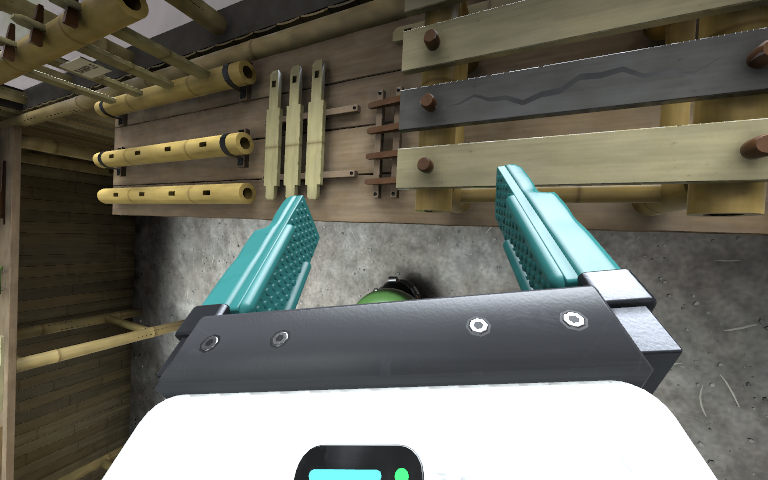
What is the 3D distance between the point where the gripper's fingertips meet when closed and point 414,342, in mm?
101

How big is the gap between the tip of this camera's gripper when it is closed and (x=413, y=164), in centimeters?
17.9

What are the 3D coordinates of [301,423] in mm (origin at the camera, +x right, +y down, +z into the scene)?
(-14, 31, 50)

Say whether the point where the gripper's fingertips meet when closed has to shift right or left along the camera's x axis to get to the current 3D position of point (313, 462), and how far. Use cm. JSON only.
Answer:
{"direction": "left", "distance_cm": 1.9}

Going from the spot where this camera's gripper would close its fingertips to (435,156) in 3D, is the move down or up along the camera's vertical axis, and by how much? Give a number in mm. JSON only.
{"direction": "up", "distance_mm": 69}

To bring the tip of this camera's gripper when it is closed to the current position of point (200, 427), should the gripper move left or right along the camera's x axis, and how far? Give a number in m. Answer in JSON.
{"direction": "left", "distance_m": 0.041}

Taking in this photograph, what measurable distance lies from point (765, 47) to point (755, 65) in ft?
0.040

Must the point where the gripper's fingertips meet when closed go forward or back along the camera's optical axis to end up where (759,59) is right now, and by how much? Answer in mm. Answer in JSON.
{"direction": "forward", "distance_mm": 49}

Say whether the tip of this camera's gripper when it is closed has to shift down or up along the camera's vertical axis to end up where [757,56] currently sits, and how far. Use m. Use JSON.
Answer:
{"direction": "up", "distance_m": 0.108}

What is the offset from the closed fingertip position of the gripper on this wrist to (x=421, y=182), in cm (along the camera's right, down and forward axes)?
(3.2, -4.3, 16.1)

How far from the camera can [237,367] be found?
0.062 meters

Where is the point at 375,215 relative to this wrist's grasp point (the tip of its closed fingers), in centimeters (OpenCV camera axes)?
(-2.3, -2.7, 38.4)

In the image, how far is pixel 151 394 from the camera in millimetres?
2126

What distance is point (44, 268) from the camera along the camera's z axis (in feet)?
5.910

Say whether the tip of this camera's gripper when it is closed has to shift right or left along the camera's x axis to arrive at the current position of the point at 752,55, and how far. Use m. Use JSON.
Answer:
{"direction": "right", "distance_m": 0.249}

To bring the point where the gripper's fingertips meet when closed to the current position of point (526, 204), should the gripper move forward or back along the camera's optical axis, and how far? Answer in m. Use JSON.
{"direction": "back", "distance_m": 0.045}

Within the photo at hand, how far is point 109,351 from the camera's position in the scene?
2.112 m

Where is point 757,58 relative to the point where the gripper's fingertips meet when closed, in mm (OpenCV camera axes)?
(248, -107, 50)
